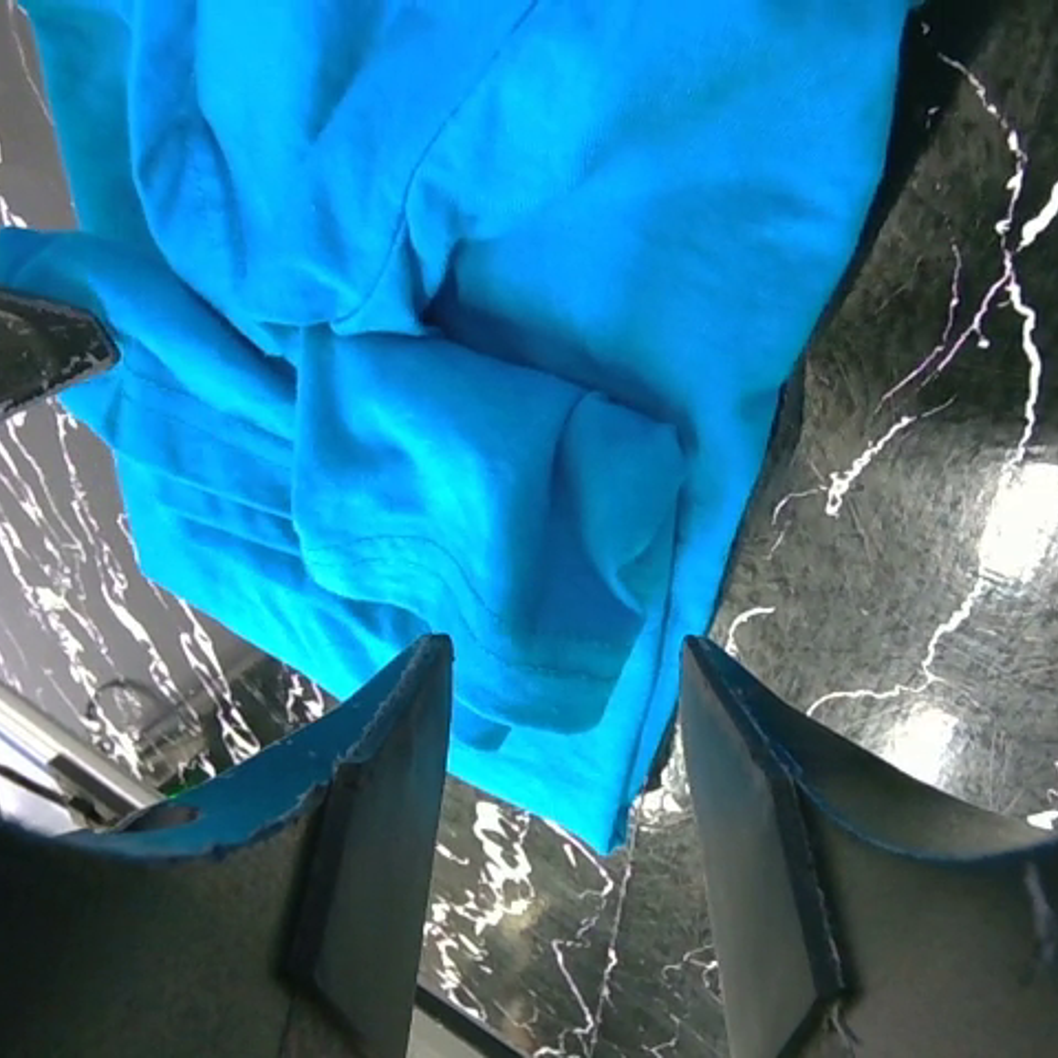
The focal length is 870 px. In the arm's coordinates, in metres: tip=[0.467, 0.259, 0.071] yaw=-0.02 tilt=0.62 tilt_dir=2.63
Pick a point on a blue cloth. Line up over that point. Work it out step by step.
Blue cloth: at (459, 281)
Going straight down, the gripper lands at: (634, 575)
Gap right in the image ≈ -0.048 m
Gap up in the image ≈ 0.047 m
Image right, in the arm's axes = (cos(yaw), sin(yaw)) = (cos(-0.02), sin(-0.02)) = (1.000, -0.020)
Image up, in the arm's axes = (-sin(yaw), cos(yaw)) = (0.020, 1.000)
Move = gap right * image right + gap up * image up = -0.048 * (1.000, -0.020) + 0.047 * (0.020, 1.000) = (-0.047, 0.048) m
Goal = tip + move = (0.467, 0.259) + (-0.047, 0.048) = (0.420, 0.307) m
Distance to move = sqrt((-0.047)^2 + 0.048^2) = 0.067 m
Lined up to begin with (within 0.02 m)? 0.067 >= 0.02, so no
